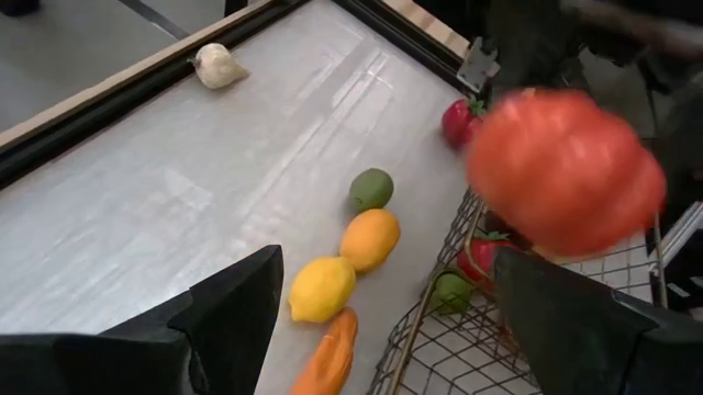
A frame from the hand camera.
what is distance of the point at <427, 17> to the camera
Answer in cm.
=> 74.5
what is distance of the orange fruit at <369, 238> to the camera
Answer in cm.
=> 35.6
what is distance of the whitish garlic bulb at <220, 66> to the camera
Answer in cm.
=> 40.8
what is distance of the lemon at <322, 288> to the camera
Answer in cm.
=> 31.4
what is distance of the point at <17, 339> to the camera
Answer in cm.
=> 3.5
